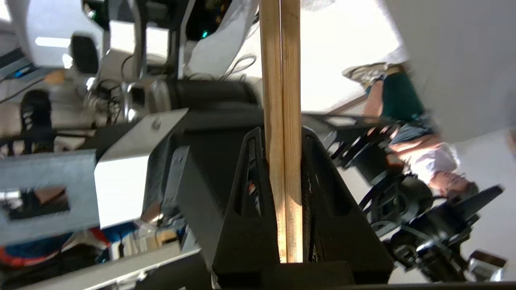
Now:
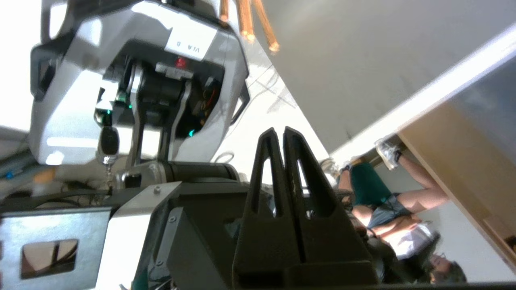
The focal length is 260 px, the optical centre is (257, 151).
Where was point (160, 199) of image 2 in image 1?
[160, 136]
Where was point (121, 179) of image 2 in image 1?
[127, 91]
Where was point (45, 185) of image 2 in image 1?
[59, 85]
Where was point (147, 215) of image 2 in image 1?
[144, 156]
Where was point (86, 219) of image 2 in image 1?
[66, 164]
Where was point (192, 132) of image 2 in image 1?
[206, 33]
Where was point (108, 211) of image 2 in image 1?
[92, 154]
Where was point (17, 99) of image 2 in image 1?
out of view
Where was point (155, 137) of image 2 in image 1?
[163, 38]
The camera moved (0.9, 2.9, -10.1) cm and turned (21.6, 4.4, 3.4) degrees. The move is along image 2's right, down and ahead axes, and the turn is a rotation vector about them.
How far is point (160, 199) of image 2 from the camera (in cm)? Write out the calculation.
In image 1: (160, 136)
Lens distortion: small
Corrected for the turn = (160, 136) rotated by (-21.6, -4.4, -3.4) degrees = (132, 245)
Parallax in y = 245 − 199 = 46 px
Pixels from centre = 245 − 151 = 94 px
Depth = (focal length × move down − pixels from centre × move ahead) ÷ parallax = (260 × 2.9 − 94 × (-10.1)) ÷ 46 = (754 − (-949.4)) ÷ 46 = 1703.4 ÷ 46 = 37.0 cm
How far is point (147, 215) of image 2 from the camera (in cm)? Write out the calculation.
In image 1: (144, 156)
Lens distortion: small
Corrected for the turn = (144, 156) rotated by (-21.6, -4.4, -3.4) degrees = (111, 271)
Parallax in y = 271 − 215 = 56 px
Pixels from centre = 271 − 151 = 120 px
Depth = (focal length × move down − pixels from centre × move ahead) ÷ parallax = (260 × 2.9 − 120 × (-10.1)) ÷ 56 = (754 − (-1212)) ÷ 56 = 1966 ÷ 56 = 35.1 cm
